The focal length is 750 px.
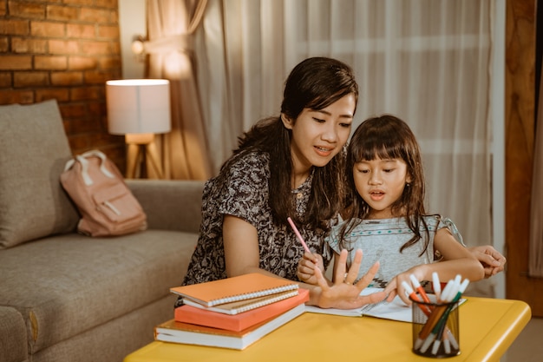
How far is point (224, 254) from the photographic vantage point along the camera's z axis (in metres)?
2.02

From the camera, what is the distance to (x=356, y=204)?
197 cm

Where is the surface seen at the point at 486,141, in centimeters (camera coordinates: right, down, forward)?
(99, -18, 347)

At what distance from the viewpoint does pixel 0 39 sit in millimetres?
3363

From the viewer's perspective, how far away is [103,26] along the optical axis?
411 centimetres

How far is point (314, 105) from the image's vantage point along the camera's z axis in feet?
6.10

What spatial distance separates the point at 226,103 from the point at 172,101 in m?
0.32

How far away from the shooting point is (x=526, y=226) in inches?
136

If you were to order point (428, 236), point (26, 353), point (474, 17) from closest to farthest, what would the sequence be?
1. point (428, 236)
2. point (26, 353)
3. point (474, 17)

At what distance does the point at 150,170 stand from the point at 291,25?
45.5 inches

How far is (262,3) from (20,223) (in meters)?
1.75

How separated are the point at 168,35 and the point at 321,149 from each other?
2476 mm

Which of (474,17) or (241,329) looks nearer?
(241,329)

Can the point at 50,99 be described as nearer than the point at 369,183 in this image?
No

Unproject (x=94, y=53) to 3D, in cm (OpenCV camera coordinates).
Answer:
(-95, -68, 403)

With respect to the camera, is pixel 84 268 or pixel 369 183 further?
pixel 84 268

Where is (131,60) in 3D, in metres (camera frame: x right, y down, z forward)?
(-0.80, -0.69, 4.28)

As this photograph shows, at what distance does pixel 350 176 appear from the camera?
1983mm

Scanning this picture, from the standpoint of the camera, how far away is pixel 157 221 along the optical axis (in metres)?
3.39

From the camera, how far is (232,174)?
76.4 inches

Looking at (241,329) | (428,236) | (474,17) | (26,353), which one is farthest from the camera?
(474,17)

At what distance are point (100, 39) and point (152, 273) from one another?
174cm

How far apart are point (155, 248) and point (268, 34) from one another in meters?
1.46
